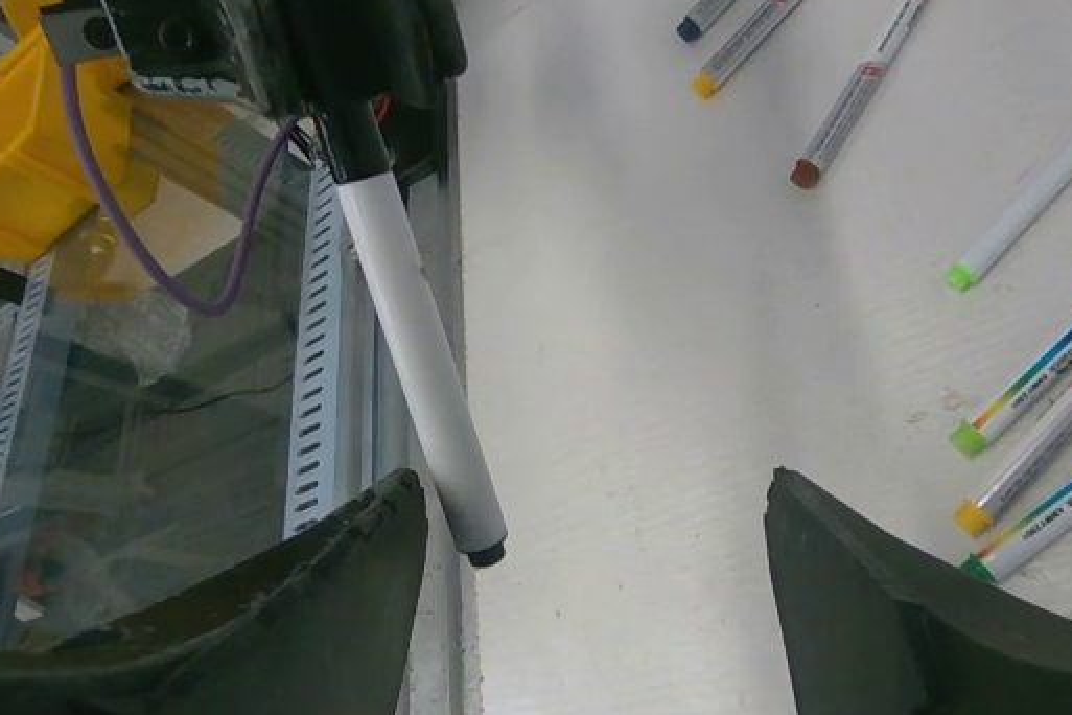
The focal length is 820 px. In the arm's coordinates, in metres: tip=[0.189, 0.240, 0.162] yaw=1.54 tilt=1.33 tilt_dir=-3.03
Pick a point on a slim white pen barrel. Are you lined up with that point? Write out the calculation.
Slim white pen barrel: pixel (373, 201)
Spot straight below the gripper: (834, 599)
Offset right in the picture: about -0.006 m
Offset up in the picture: about 0.031 m
Picture right, in the arm's axes = (cos(yaw), sin(yaw)) = (cos(1.54), sin(1.54)) = (0.031, 1.000)
Picture up, in the arm's axes = (-sin(yaw), cos(yaw)) = (-1.000, 0.031)
Move = offset right * picture right + offset up * picture up = -0.006 * (0.031, 1.000) + 0.031 * (-1.000, 0.031) = (-0.031, -0.005) m
New position = tip + move = (0.189, 0.240) + (-0.031, -0.005) = (0.158, 0.235) m
Distance to move = sqrt((-0.031)^2 + (-0.005)^2) = 0.031 m
Lined up (within 0.02 m)? 0.031 >= 0.02, so no
